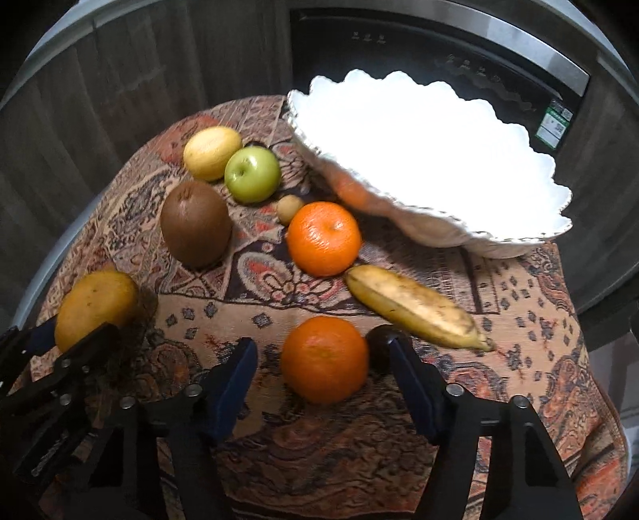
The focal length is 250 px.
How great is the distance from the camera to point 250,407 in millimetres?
124

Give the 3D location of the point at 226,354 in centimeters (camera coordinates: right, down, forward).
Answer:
(-6.0, 4.9, 14.0)

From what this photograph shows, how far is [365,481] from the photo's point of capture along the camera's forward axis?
10.1 cm

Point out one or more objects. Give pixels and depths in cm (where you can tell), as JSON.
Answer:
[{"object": "lemon", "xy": [212, 152], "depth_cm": 18.6}, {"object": "small tan fruit", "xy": [290, 208]}, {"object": "green apple", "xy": [253, 173], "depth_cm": 17.5}, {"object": "dark small fruit", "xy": [380, 340], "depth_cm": 12.8}, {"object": "brown kiwi", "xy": [196, 224], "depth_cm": 13.5}, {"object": "white scalloped bowl", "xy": [459, 228], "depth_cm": 10.6}]

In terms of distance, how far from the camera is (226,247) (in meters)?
0.179

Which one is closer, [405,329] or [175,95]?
[405,329]

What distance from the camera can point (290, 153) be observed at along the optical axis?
0.241m

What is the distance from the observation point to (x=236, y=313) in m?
0.154

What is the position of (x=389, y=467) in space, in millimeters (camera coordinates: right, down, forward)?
(38, 109, 105)

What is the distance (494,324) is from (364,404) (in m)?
0.111

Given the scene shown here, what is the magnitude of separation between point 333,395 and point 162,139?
412 mm

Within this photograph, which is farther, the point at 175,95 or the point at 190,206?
the point at 175,95

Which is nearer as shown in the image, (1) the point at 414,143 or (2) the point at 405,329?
(2) the point at 405,329

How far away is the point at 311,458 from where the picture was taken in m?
0.109

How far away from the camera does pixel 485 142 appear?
0.226 m

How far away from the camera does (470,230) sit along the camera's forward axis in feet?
0.354

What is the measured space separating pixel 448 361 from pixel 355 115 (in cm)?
26.9

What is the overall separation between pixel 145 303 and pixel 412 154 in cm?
29.2
